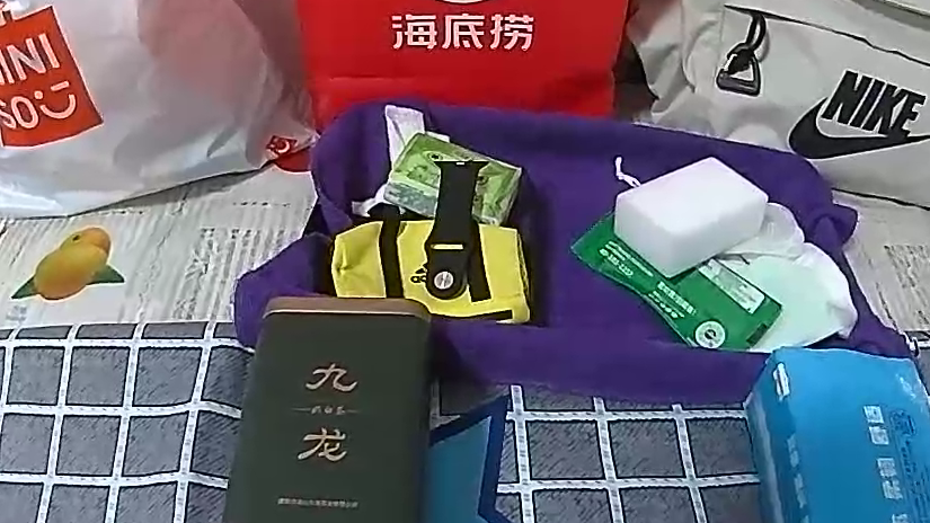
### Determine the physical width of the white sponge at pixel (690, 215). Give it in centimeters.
5.6 cm

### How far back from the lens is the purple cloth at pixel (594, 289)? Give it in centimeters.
40.9 cm

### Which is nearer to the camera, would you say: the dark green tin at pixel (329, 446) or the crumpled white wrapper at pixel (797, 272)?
The dark green tin

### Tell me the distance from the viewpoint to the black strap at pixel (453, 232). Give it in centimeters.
38.9 cm

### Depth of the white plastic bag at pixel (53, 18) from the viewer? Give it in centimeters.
29.4 cm

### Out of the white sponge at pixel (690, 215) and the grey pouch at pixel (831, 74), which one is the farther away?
The grey pouch

